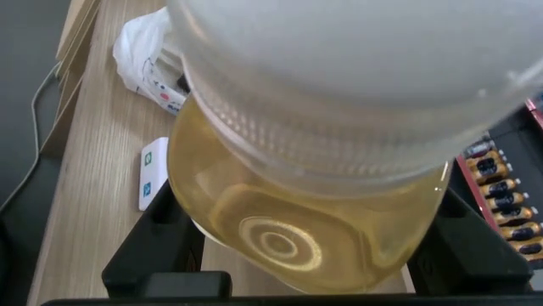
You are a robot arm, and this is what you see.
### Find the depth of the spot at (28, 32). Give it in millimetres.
Approximately 1048 millimetres.

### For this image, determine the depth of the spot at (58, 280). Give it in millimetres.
Depth: 286 millimetres.

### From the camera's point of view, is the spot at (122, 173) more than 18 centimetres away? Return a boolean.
True

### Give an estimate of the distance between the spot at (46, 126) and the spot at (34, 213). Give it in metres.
It's about 0.309 metres.

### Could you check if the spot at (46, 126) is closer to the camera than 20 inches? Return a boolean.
False

